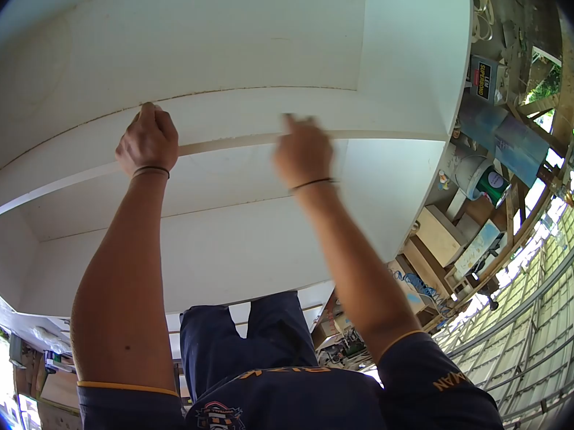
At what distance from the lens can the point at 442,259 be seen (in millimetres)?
1495

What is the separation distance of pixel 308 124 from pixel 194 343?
54.1cm

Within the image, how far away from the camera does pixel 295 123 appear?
29.7 centimetres

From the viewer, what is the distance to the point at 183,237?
2.498ft

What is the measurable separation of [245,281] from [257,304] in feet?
0.272

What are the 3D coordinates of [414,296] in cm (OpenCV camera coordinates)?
(115.0, 73.7, 169.8)

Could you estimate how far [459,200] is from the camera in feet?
4.970

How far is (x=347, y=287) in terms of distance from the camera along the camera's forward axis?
0.875ft

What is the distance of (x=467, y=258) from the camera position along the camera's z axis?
1.228 meters

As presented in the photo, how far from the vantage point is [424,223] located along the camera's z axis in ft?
5.421

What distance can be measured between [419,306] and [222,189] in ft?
6.520

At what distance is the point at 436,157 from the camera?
51.4 cm

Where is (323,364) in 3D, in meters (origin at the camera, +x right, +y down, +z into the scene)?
(0.820, 3.274, 4.108)

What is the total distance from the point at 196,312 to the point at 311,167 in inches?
20.29

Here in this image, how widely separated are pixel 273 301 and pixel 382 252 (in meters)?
0.462

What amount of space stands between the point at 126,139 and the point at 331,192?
28.2 cm

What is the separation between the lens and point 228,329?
53.0 centimetres

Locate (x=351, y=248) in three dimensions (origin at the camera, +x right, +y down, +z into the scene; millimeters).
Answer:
(77, 40, 262)
